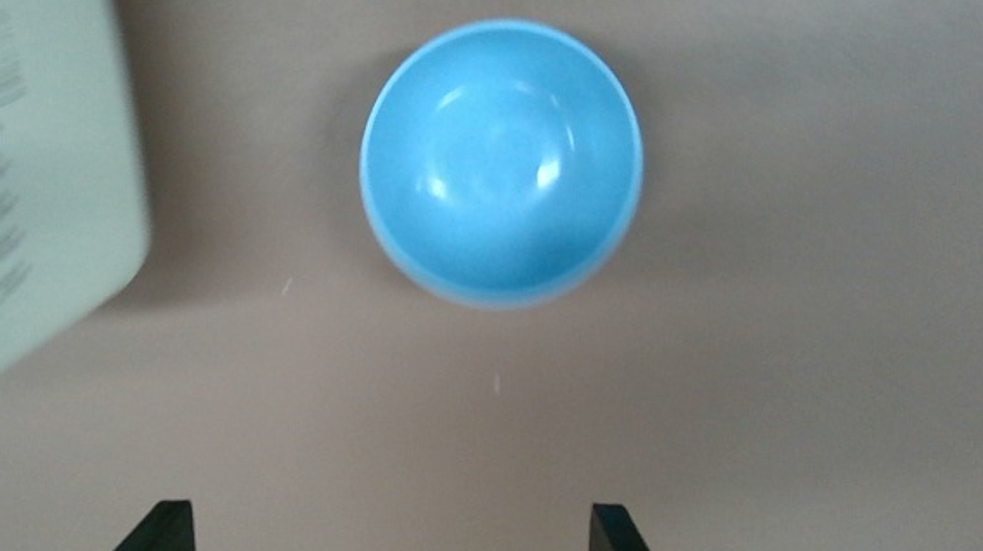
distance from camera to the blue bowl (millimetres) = 361
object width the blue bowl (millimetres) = 142
